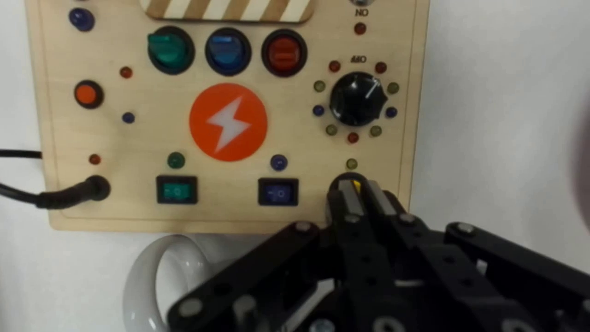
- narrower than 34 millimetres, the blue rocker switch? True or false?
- true
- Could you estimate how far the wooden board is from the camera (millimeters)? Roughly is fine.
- 172 millimetres
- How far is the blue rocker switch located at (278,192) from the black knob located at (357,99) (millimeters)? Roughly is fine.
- 63 millimetres
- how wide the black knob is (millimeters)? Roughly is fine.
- 26 millimetres
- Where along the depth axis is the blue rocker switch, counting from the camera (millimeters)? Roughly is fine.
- 180 millimetres
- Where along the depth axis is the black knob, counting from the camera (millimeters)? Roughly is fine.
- 156 millimetres
